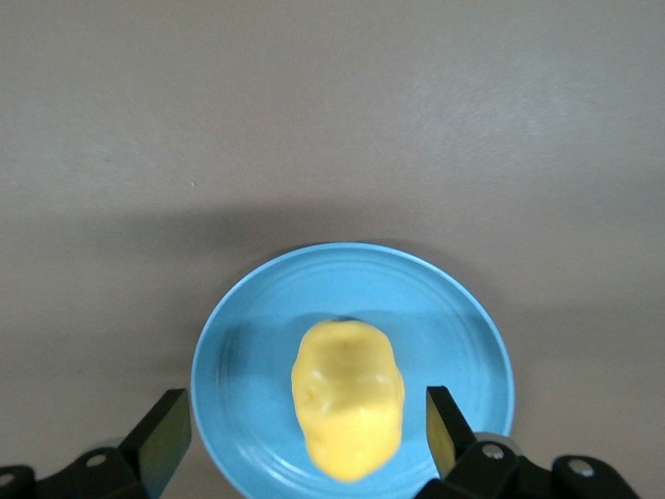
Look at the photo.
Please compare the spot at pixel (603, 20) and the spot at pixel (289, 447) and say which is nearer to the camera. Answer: spot at pixel (603, 20)
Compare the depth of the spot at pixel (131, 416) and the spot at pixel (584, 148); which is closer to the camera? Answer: spot at pixel (584, 148)
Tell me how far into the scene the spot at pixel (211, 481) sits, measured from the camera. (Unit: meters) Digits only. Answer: 0.284
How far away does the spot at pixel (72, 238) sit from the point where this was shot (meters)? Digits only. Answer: 0.261
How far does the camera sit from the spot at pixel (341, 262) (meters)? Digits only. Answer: 0.237
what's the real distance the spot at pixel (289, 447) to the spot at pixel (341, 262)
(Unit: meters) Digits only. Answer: 0.131
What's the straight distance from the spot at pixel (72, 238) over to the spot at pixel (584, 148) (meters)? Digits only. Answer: 0.320
